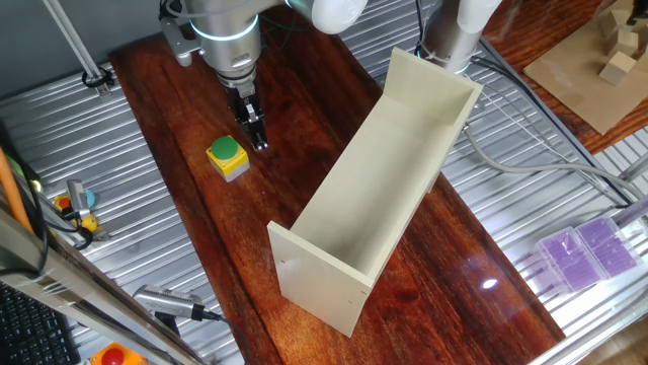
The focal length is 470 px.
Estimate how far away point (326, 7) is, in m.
0.61
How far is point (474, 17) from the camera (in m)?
0.92
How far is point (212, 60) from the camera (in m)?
0.72
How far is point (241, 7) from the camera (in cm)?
64.4
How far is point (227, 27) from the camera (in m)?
0.66
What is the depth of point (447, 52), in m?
1.01
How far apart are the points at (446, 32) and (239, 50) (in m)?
0.48
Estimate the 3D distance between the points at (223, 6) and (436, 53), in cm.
56.0
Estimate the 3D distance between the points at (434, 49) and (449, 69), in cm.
6.4
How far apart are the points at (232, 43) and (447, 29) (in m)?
0.49
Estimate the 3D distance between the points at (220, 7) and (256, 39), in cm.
10.4
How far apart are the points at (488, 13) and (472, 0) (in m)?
0.08
